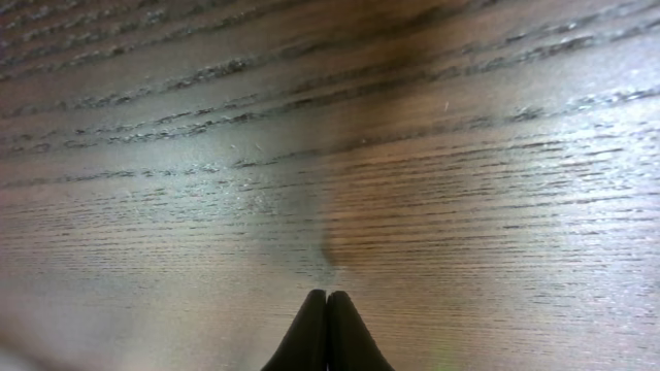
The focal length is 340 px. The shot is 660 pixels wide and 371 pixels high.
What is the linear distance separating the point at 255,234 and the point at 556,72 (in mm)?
75

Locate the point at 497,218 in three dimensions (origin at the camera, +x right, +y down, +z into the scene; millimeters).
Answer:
(36, 7, 70)

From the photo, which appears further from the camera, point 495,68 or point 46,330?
point 46,330

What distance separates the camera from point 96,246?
11.7cm

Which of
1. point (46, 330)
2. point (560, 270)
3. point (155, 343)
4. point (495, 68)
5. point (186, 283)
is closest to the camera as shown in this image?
point (495, 68)

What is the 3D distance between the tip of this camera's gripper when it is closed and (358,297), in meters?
0.014

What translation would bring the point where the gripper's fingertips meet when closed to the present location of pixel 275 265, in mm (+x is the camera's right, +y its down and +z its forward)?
(-15, -11, 6)

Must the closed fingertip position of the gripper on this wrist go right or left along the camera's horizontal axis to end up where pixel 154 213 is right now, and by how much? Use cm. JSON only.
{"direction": "left", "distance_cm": 4.9}

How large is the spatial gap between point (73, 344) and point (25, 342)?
0.209 feet

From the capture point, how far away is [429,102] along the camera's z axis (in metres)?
0.055

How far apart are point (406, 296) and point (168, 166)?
74mm

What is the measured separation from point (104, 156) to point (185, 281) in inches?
2.31

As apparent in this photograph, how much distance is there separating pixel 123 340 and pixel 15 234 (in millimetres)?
104

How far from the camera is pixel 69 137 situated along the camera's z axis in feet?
0.259

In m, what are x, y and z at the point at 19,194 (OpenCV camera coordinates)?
(-0.095, 0.003, 0.102)

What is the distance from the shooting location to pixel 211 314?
0.139 meters

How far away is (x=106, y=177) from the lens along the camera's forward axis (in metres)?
0.087

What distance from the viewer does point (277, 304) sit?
0.392 feet

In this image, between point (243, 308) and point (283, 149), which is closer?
point (283, 149)

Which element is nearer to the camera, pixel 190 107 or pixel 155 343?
pixel 190 107

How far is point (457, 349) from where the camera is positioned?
0.384 feet

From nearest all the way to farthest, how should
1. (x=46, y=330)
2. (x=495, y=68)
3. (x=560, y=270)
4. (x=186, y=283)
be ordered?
(x=495, y=68)
(x=560, y=270)
(x=186, y=283)
(x=46, y=330)

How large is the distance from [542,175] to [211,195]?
0.072 meters

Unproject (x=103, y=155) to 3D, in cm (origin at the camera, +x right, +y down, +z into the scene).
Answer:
(-5.5, -0.7, 8.1)

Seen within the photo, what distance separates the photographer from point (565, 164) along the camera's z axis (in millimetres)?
58

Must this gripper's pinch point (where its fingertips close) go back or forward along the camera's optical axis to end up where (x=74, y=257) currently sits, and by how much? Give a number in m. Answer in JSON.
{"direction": "forward", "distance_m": 0.032}

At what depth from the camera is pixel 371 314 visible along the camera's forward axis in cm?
11.1
